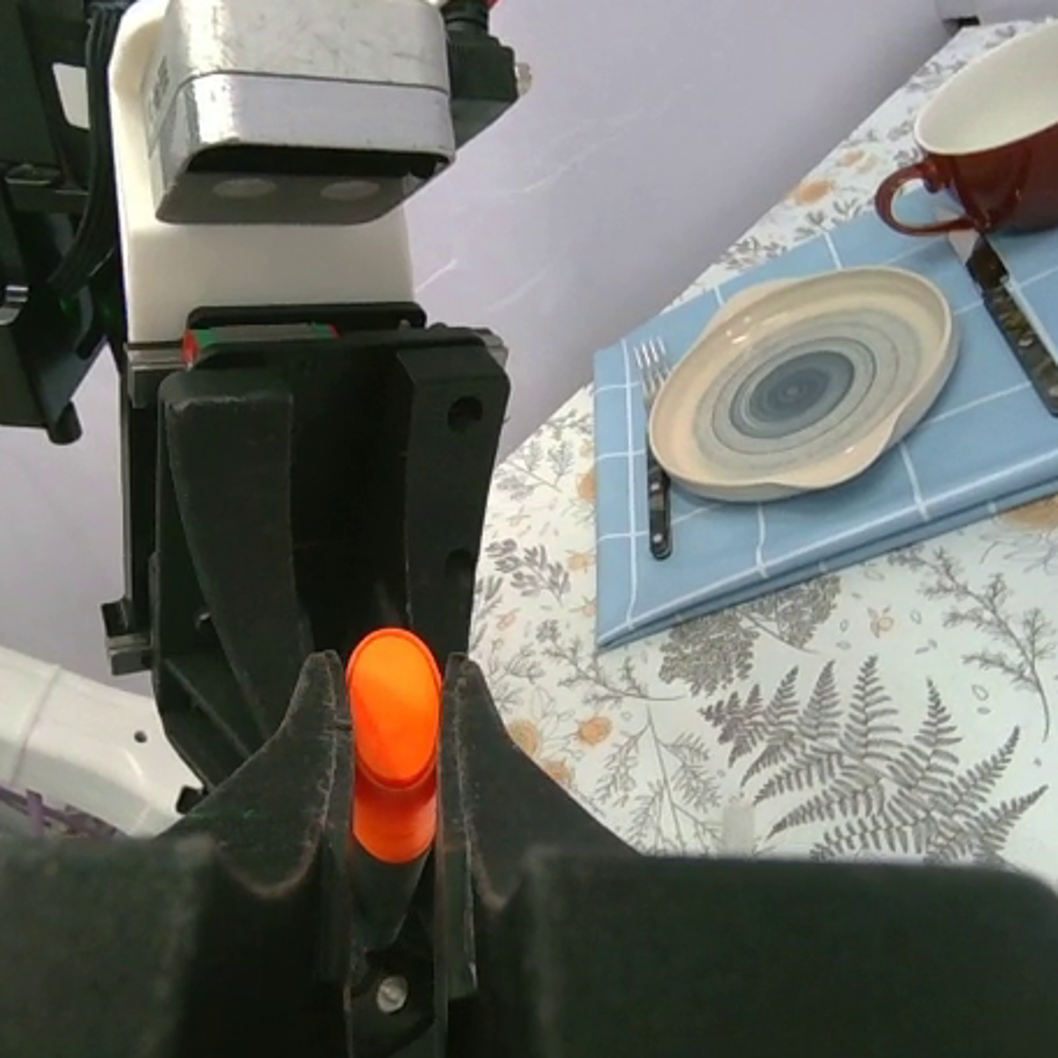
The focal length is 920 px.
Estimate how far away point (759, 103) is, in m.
0.756
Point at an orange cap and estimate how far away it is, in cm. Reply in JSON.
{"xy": [393, 667], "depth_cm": 13.6}
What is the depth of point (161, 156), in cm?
14.1
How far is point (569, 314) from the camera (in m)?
0.776
